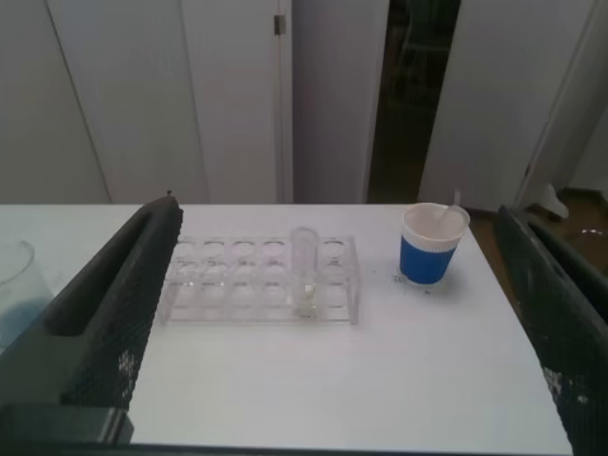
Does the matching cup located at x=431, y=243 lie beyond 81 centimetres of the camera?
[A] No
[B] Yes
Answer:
[A]
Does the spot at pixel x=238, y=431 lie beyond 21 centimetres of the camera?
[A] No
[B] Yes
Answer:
[B]
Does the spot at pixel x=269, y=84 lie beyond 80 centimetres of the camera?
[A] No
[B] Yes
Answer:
[B]
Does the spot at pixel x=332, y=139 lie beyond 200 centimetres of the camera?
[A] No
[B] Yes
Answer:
[A]
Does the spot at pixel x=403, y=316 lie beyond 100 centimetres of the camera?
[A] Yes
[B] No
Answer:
[B]
